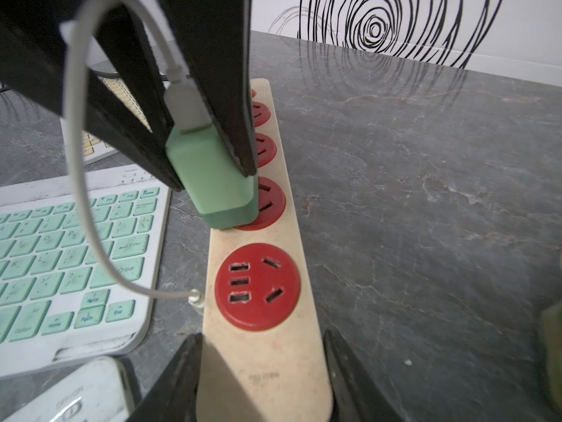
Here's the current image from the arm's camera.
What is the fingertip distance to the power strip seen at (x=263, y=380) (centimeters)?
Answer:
~1.6 centimeters.
